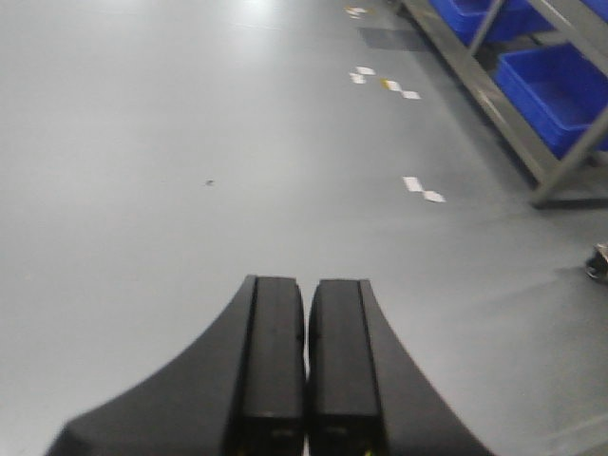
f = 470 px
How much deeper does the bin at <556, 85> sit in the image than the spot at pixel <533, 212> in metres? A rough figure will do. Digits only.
0.3
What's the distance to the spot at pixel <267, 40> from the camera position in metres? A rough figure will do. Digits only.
2.0
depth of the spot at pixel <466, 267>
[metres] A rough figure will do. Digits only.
1.4
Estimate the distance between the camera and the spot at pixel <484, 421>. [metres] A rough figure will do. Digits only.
1.1
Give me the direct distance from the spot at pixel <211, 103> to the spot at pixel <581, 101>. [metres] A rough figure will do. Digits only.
1.5
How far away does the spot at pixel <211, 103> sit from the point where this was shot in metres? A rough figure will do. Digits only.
1.7
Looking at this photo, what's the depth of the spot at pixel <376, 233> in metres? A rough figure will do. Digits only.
1.5
